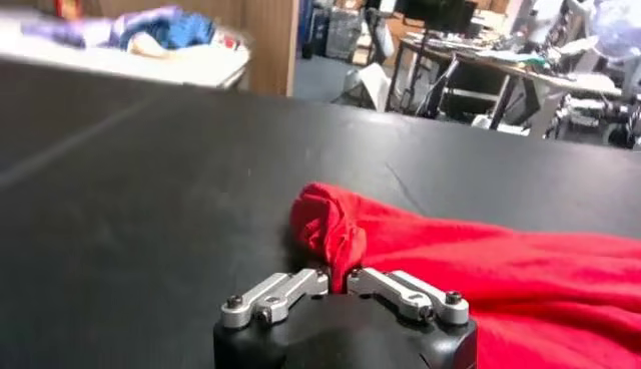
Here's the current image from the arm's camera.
Input: How far is the point at [595, 30] from where the picture was taken, in m?
Output: 1.347
Input: Is the point at [4, 179] more in the foreground than the point at [561, 289]?
Output: No.
Input: how far between the point at [623, 259] and the point at [202, 90]
(in m)
Output: 0.558
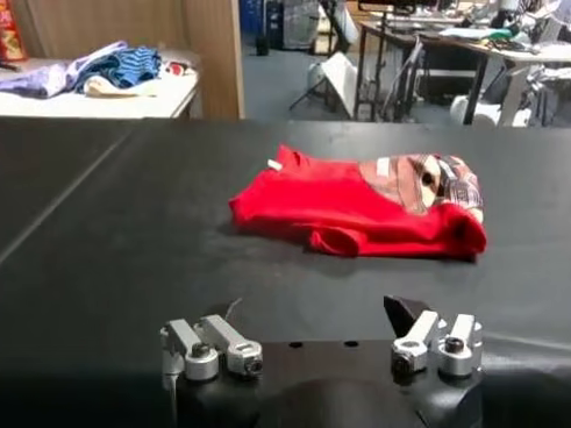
Input: How far is the point at [288, 127] from where the picture was taken, in m?
Output: 0.731
Input: Is the point at [72, 376] more in the foreground than the point at [43, 276]?
Output: Yes.
Input: how far between the point at [72, 376] and the point at [389, 268]
(in m)
Output: 0.287
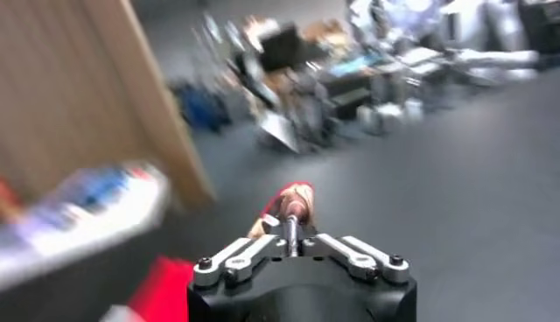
Input: How far is the point at [211, 20] from where the picture was taken, in m?
Output: 7.015
Input: Is the point at [163, 41] more in the foreground than the point at [129, 207]?
Output: No.
Input: how far between the point at [542, 220] and the point at [237, 103]
(in m)
Output: 6.219
